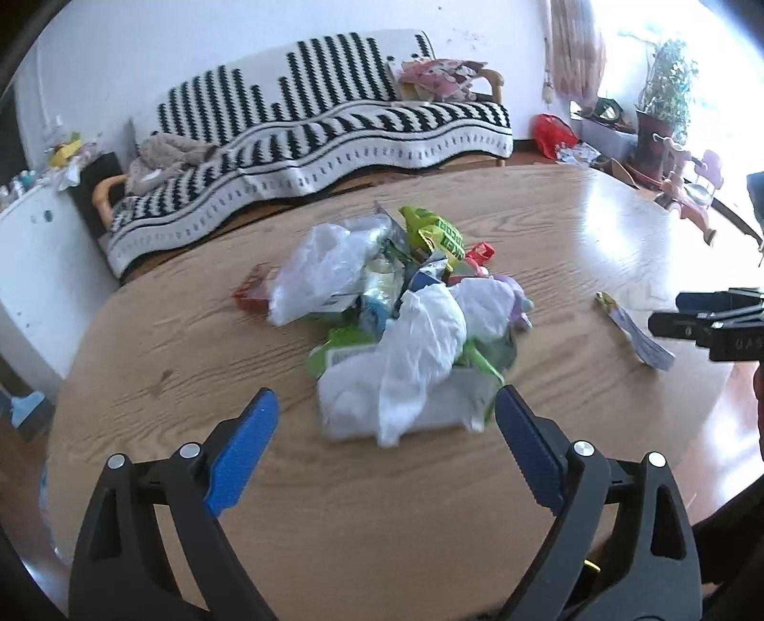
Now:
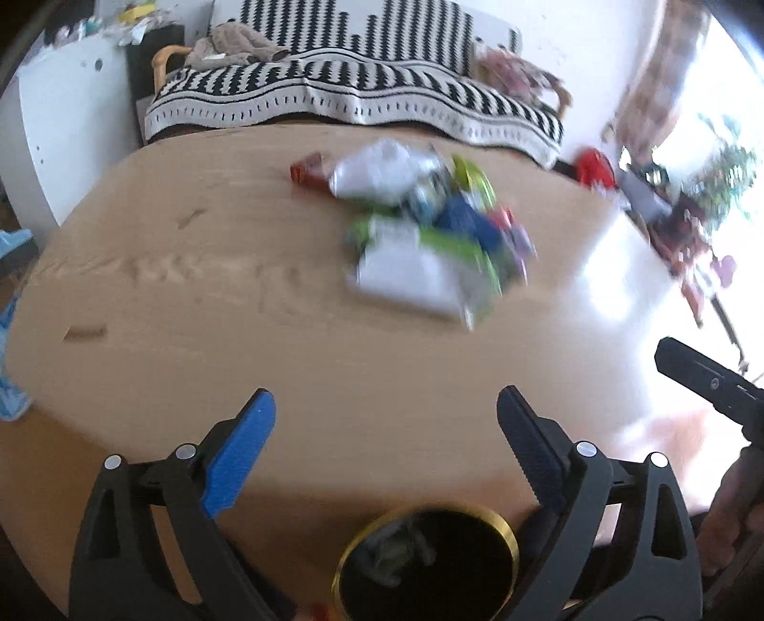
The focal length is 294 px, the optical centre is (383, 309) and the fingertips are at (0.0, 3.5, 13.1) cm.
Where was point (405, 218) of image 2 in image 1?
[363, 326]
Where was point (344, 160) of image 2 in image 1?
[280, 275]
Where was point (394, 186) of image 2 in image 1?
[341, 285]
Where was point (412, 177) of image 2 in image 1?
[359, 264]
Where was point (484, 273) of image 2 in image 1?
[478, 368]
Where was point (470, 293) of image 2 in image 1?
[471, 397]
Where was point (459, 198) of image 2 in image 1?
[418, 269]
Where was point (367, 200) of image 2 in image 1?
[317, 315]
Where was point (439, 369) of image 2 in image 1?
[459, 499]
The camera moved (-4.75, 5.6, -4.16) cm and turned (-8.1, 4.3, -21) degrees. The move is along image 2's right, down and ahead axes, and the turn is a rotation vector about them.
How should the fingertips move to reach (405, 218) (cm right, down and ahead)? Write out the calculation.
Same point in image 1: (363, 326)
Lens distortion: small
Without the rotation = (363, 326) rotated by (8.1, -4.3, 21) degrees = (344, 273)
Shift in x = 344 - 405 = -61 px
Pixels from centre = 344 - 383 = -39 px
Depth = (focal length · move right - pixels from centre · move ahead) / shift = (294 · (-4.75) - (-39) · (-4.16)) / (-61) = (-1396.5 - 162.24) / (-61) = -1558.74 / (-61) = 25.6 cm
Right of the camera ≈ 1.9 cm
Down from the camera ≈ -8.3 cm
Offset = (right, down, depth) - fingertips = (1.9, -8.3, 25.6) - (0.0, 3.5, 13.1) = (1.9, -11.8, 12.5) cm
Would closing now pinch that exact spot? no
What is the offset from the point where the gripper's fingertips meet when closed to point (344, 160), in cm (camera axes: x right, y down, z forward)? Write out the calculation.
Same point in image 1: (280, 275)
Lens distortion: large, but it has little effect on this depth
Without the rotation = (280, 275) rotated by (8.1, -4.3, 21) degrees = (279, 190)
Shift in x = 279 - 344 = -65 px
Pixels from centre = 279 - 383 = -104 px
Depth = (focal length · move right - pixels from centre · move ahead) / shift = (294 · (-4.75) - (-104) · (-4.16)) / (-65) = (-1396.5 - 432.64) / (-65) = -1829.14 / (-65) = 28.1 cm
Right of the camera ≈ -4.1 cm
Down from the camera ≈ -15.7 cm
Offset = (right, down, depth) - fingertips = (-4.1, -15.7, 28.1) - (0.0, 3.5, 13.1) = (-4.1, -19.2, 15.0) cm
Would closing now pinch that exact spot? no
